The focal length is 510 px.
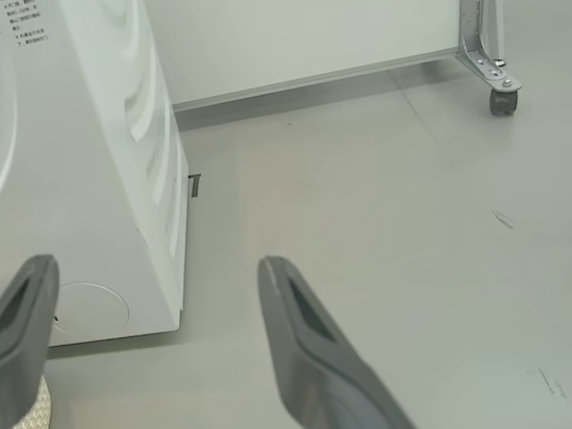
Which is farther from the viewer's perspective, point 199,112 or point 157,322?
point 199,112

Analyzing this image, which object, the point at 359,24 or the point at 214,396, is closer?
the point at 214,396

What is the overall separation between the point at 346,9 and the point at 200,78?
0.258m

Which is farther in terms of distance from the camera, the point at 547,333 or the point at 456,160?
the point at 456,160

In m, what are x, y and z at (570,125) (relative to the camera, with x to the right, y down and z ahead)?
(0.392, -0.123, 0.879)

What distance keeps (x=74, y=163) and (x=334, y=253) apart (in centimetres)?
37.7

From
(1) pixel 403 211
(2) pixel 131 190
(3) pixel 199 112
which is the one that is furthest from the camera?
(3) pixel 199 112

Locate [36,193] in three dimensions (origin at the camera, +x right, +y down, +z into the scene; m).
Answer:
(-0.239, -0.024, 0.464)

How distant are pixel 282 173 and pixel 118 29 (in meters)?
0.407

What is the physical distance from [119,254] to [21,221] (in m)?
0.107

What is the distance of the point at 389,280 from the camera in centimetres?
66.0

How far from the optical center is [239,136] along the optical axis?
1.039 meters

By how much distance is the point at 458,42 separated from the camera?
976 millimetres

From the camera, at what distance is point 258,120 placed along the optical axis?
108.7cm

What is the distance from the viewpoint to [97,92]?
43.2 centimetres

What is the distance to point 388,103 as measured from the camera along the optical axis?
3.431 ft

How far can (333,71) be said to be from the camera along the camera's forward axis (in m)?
0.975

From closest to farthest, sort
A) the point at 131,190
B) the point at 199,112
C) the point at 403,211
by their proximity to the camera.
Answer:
the point at 131,190
the point at 403,211
the point at 199,112

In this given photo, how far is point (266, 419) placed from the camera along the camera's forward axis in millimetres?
513

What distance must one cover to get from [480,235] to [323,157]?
299 millimetres

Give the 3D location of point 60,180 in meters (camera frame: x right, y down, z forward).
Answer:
(-0.211, -0.036, 0.461)

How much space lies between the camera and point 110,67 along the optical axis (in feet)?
1.609
